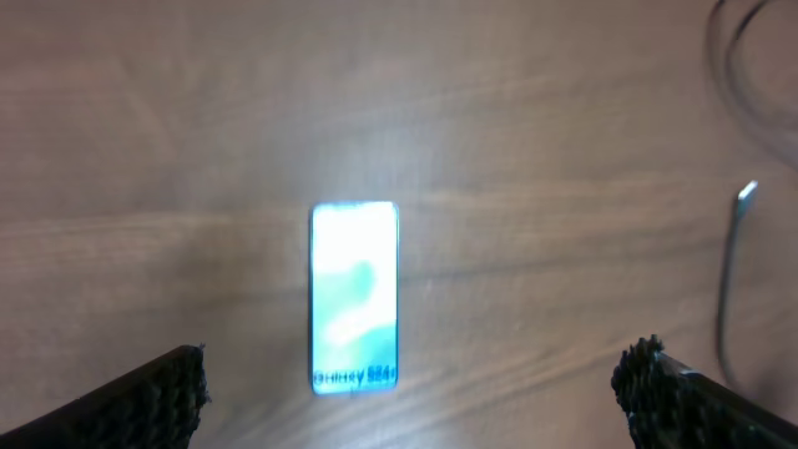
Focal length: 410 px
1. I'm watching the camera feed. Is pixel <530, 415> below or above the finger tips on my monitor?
Below
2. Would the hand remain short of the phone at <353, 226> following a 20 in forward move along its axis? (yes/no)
No
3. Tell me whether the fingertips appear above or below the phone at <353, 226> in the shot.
Below
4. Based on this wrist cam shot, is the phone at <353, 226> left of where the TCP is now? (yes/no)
Yes
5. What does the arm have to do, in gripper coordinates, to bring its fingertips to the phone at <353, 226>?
Left: 1.6 in, then down: 3.2 in, then forward: 9.5 in
